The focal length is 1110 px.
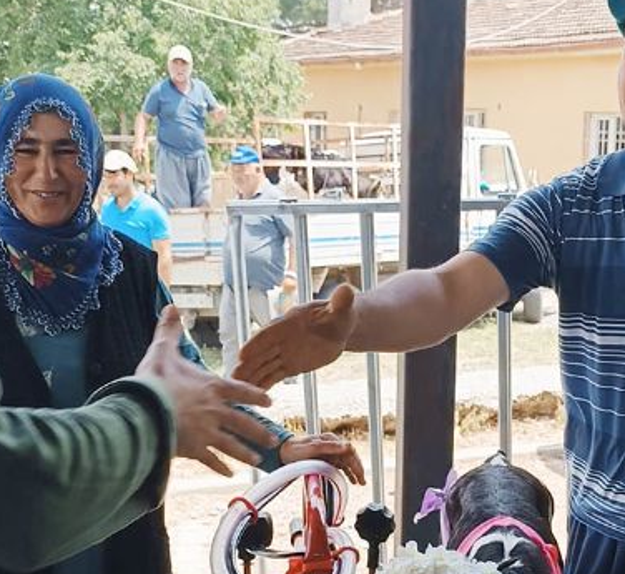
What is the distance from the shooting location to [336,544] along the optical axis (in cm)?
250

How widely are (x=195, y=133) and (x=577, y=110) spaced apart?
12.5m

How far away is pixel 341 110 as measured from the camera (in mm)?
30044

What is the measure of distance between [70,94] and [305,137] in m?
16.1

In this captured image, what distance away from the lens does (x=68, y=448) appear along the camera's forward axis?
1252 mm

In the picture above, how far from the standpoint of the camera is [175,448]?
147 cm

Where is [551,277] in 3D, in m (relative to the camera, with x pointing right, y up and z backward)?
(0.56, 0.02, -2.58)

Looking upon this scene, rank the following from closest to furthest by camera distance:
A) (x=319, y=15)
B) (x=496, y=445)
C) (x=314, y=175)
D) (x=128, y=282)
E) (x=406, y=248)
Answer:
(x=128, y=282), (x=406, y=248), (x=496, y=445), (x=314, y=175), (x=319, y=15)

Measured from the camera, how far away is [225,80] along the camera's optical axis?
25150 mm

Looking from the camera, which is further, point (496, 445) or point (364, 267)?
point (496, 445)

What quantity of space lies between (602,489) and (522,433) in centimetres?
689

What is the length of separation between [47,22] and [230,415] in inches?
893

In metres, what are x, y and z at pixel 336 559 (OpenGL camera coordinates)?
(0.05, -0.62, -2.49)

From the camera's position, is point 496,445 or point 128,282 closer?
point 128,282

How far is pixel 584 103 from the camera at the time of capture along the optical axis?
23.2 metres

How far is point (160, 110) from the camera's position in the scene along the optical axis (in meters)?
13.0

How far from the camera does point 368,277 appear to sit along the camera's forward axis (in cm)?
448

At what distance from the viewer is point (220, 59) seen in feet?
82.4

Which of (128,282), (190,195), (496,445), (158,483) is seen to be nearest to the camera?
(158,483)

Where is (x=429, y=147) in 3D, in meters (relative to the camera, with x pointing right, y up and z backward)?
(0.41, 0.48, -3.92)

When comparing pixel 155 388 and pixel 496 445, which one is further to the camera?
pixel 496 445

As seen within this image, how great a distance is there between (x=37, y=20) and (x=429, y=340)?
72.0ft

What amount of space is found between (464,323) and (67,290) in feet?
3.10
